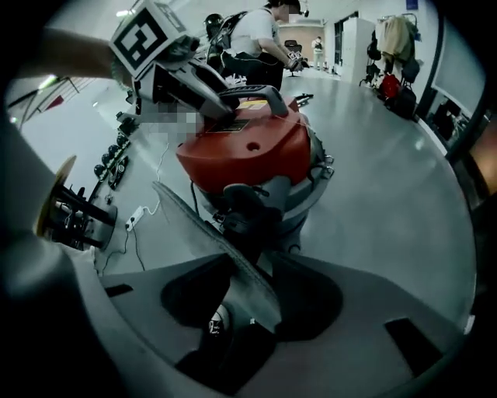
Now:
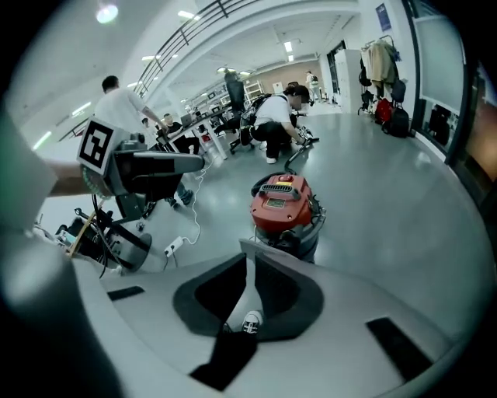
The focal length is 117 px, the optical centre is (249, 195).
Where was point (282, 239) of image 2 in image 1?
[233, 212]
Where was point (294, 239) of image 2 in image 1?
[267, 211]
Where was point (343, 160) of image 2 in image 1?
[342, 122]
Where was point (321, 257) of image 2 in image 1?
[309, 237]
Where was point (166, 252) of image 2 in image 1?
[127, 225]
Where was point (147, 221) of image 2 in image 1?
[116, 192]
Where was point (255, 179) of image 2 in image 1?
hidden
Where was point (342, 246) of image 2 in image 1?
[337, 224]
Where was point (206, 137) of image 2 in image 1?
hidden
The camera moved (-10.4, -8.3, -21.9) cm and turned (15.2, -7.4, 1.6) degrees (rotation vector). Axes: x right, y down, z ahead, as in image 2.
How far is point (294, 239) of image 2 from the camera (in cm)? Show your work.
Match in image 1: (267, 211)
Lens distortion: small
Corrected for the turn = (267, 211) rotated by (-15.2, 7.4, -1.6) degrees = (286, 245)
Disparity in x = 286 - 294 = -8 px, too small to triangulate
Depth: about 33.6 cm
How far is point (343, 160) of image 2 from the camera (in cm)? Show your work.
Match in image 1: (342, 122)
Lens distortion: too large to triangulate
Depth: about 101.2 cm
